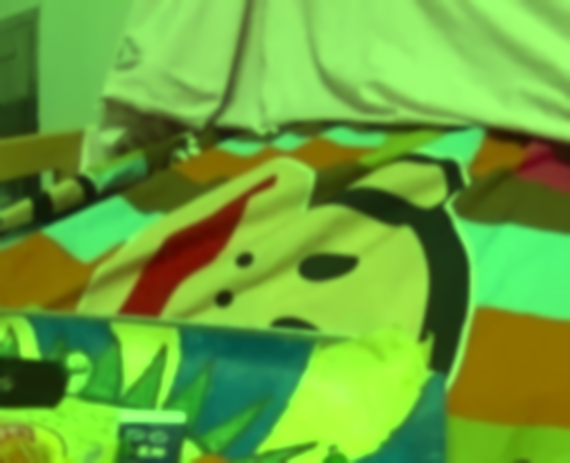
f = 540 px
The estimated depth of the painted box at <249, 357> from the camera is 369 mm.
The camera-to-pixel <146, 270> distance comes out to 450 mm.
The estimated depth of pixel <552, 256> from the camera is 379 mm.
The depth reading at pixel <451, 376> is 342 mm.
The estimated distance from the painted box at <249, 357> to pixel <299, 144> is 287 mm.
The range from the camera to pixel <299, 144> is 587 mm.
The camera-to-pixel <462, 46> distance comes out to 562 mm.
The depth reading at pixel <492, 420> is 307 mm.
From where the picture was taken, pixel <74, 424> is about 331 mm away.
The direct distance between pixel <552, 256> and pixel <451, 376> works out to 129 mm.
